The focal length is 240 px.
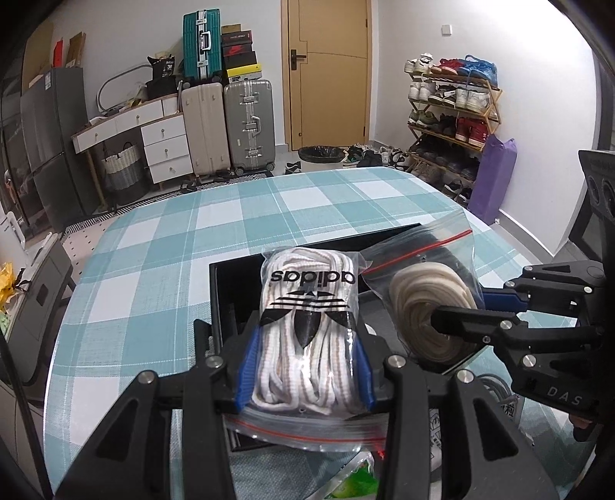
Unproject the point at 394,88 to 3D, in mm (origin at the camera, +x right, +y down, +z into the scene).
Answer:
(844, -1608, 1734)

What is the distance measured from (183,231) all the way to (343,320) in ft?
1.014

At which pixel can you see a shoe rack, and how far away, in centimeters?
(450,115), 117.3 centimeters

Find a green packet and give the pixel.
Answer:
(358, 481)

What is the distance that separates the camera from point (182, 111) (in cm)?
127.3

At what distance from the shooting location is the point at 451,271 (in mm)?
113

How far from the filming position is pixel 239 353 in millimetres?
83

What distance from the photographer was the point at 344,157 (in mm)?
1118

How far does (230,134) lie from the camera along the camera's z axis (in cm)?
149.9

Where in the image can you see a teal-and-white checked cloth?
[162,269]

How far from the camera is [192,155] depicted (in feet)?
4.902

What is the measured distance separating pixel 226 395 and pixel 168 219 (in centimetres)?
38.0

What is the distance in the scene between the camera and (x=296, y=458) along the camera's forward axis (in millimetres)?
114

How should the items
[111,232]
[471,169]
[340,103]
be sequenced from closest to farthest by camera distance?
[111,232]
[471,169]
[340,103]

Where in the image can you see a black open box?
[231, 285]

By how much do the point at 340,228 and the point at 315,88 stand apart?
2.184 m

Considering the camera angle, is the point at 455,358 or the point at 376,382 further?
the point at 455,358

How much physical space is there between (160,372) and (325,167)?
112.7 centimetres

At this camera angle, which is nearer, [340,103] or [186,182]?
[186,182]

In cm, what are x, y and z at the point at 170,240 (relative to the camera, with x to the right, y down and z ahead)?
(-20.0, -2.2, 30.7)

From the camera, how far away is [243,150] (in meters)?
1.597
